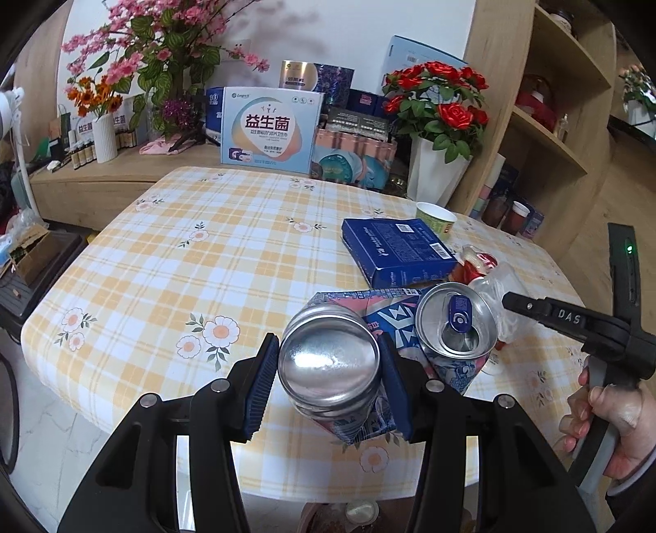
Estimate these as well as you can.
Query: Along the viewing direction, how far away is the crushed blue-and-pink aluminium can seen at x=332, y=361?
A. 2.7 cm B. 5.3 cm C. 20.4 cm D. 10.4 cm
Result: D
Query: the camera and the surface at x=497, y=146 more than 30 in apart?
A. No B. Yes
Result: A
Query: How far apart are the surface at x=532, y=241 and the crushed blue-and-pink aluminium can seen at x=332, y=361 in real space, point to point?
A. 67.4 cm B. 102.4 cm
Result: B
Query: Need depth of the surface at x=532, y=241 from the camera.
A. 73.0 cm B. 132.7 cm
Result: A
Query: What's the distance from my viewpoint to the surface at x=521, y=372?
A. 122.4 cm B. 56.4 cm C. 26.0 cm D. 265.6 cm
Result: C
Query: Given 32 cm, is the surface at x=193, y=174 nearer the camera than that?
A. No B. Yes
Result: A
